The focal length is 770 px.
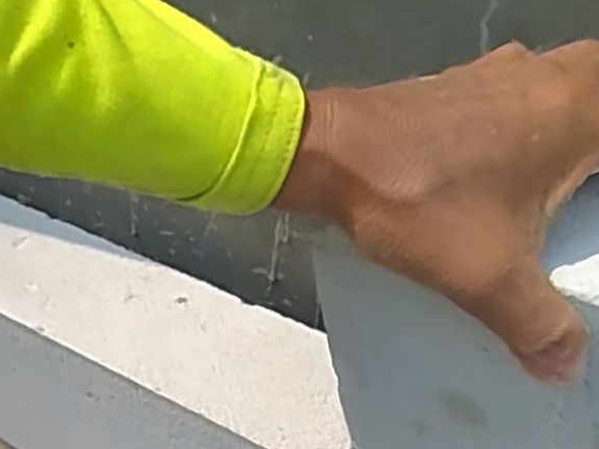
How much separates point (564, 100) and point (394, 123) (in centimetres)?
5.2

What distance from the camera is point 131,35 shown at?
0.237 metres

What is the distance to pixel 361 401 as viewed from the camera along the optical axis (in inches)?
15.09

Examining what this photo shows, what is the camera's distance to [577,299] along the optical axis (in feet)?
0.847

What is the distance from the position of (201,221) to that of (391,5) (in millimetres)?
225

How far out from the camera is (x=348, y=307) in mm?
329

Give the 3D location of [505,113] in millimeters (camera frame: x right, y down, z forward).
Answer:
(64, -34, 256)

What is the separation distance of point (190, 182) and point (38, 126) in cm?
5.1

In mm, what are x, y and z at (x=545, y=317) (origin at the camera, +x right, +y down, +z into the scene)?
(76, 30, 251)

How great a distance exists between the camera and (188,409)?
1.507ft

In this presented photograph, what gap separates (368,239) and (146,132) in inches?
3.13

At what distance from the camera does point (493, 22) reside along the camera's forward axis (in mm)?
370

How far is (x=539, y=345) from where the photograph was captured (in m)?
0.254

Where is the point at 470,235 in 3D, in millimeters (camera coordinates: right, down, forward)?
(52, 4, 246)

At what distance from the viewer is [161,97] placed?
23.5cm

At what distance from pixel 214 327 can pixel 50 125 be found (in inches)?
11.52

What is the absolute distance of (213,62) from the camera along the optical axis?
244 mm

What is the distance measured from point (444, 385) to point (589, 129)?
127mm
